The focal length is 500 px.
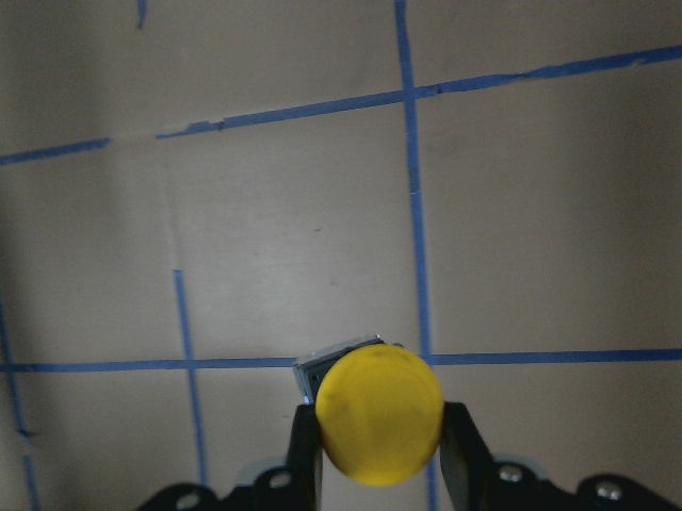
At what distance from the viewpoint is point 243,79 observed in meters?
0.460

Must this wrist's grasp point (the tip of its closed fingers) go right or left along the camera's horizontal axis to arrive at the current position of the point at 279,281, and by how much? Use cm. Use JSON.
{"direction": "left", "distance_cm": 7.4}

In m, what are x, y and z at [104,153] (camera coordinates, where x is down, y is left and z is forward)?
(-0.104, 0.244, 0.507)

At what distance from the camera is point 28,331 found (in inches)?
22.45

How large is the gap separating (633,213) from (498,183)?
0.358ft

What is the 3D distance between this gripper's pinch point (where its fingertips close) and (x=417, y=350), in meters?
0.311

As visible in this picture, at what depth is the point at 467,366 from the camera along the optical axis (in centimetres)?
45.5

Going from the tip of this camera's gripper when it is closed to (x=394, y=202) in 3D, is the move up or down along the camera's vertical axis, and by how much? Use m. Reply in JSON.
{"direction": "up", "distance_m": 0.105}

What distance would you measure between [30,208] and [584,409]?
1.954 ft

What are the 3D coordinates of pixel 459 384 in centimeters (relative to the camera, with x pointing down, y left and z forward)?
(12.0, -10.8, 46.0)

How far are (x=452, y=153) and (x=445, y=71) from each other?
0.224ft

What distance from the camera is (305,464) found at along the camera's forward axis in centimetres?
12.1

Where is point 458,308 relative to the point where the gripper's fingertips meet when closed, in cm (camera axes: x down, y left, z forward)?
(-1.0, -9.3, 28.8)

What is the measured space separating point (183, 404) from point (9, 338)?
23.3cm

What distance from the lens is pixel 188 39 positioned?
0.466 metres

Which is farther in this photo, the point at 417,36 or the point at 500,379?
the point at 500,379

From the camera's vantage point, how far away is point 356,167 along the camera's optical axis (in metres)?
0.449

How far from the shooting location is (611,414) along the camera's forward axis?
432 millimetres

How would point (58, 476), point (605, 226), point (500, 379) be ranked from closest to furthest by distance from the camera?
1. point (605, 226)
2. point (500, 379)
3. point (58, 476)

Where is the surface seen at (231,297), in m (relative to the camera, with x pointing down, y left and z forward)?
(0.042, 0.113, 0.501)

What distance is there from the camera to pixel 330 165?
1.490 feet

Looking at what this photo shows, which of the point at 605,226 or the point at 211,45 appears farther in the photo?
the point at 211,45

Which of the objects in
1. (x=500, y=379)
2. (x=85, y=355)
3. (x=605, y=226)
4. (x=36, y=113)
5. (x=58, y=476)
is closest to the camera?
(x=605, y=226)

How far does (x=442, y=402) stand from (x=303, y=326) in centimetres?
34.5

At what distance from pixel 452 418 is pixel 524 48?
0.354 meters

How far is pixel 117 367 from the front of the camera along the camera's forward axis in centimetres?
54.8
